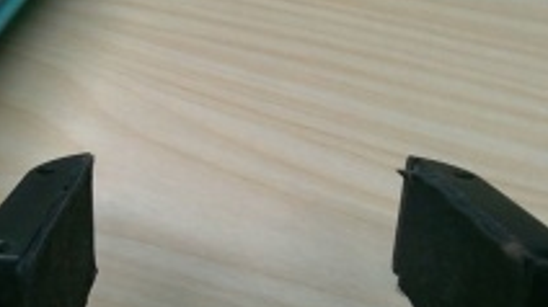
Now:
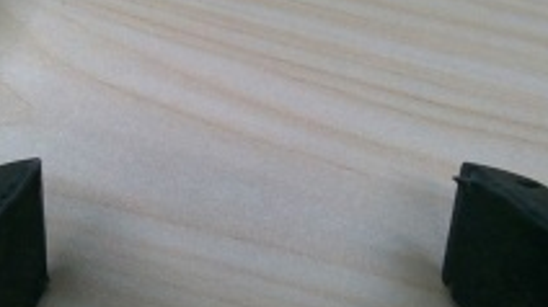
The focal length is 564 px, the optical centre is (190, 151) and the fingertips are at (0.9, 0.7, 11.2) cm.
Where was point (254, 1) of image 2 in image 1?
[282, 76]
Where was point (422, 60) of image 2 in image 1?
[426, 130]
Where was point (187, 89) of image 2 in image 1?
[226, 149]
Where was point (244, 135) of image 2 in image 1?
[275, 189]
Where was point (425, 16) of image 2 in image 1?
[428, 92]
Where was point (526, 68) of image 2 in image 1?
[514, 138]
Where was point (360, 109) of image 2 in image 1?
[374, 170]
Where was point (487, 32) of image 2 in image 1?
[481, 107]
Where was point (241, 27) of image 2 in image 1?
[271, 98]
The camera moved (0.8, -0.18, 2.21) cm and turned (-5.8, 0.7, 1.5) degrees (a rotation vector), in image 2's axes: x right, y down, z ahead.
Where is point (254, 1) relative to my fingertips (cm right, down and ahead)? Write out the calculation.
In image 1: (282, 76)
Lens distortion: small
Without the rotation = (282, 76) rotated by (5.8, -0.7, -1.5) degrees = (274, 15)
Disparity in x = 274 − 254 = 20 px
Pixels from centre = 274 − 190 = 84 px
Depth = (focal length × move right − pixels from centre × move ahead) ÷ disparity = (564 × 0.8 − 84 × 2.21) ÷ 20 = (451.2 − 185.64) ÷ 20 = 265.56 ÷ 20 = 13.3 cm
Right of the camera = (x − centre x) × depth ÷ focal length = (254 − 190) × 13.3 ÷ 564 = 1.5 cm
Down from the camera = (y − centre y) × depth ÷ focal length = (1 − 151) × 13.3 ÷ 564 = -3.5 cm
From the fingertips = (right, down, depth) − fingertips = (1.5, -3.5, 13.3) − (0.9, 0.7, 11.2) = (0.6, -4.2, 2.1) cm
Between the fingers? no
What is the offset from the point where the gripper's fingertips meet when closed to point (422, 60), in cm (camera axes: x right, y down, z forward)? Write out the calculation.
In image 1: (426, 130)
Lens distortion: small
Without the rotation = (426, 130) rotated by (5.8, -0.7, -1.5) degrees = (419, 67)
Disparity in y = 67 − 60 = 7 px, too small to triangulate
Depth ≈ 12.9 cm
Right of the camera = (x − centre x) × depth ÷ focal length = (422 − 190) × 12.9 ÷ 564 = 5.3 cm
Down from the camera = (y − centre y) × depth ÷ focal length = (60 − 151) × 12.9 ÷ 564 = -2.1 cm
From the fingertips = (right, down, depth) − fingertips = (5.3, -2.1, 12.9) − (0.9, 0.7, 11.2) = (4.4, -2.8, 1.7) cm
Between the fingers? no
